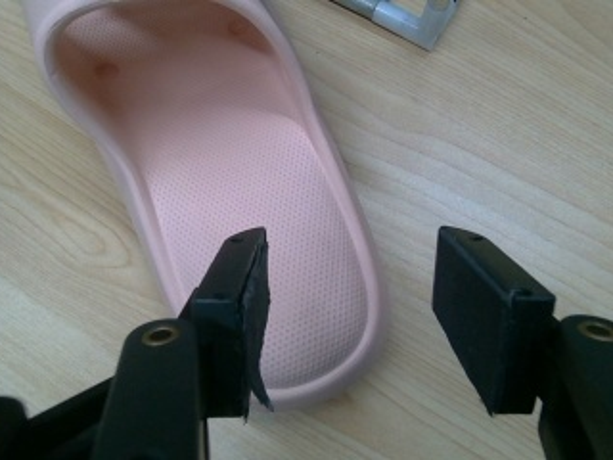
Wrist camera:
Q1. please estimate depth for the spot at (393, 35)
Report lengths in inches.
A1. 9 in

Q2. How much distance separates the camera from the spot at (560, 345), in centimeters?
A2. 7 cm

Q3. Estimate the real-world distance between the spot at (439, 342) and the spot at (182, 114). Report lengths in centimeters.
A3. 15 cm

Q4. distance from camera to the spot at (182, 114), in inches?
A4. 7 in

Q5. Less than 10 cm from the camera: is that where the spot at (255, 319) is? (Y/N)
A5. Y

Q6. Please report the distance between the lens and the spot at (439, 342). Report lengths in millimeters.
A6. 181 mm

